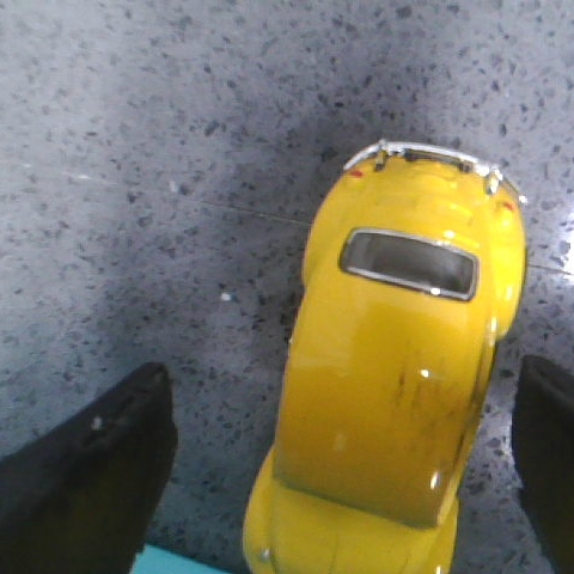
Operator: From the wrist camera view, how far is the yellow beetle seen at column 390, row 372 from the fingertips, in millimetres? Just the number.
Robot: 21
